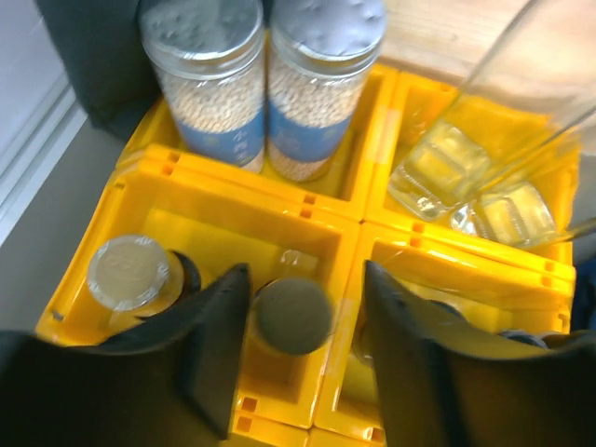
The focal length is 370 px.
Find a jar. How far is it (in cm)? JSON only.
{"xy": [203, 46], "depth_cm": 16.2}
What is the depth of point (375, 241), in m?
0.22
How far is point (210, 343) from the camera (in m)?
0.10
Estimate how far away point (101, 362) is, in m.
0.05
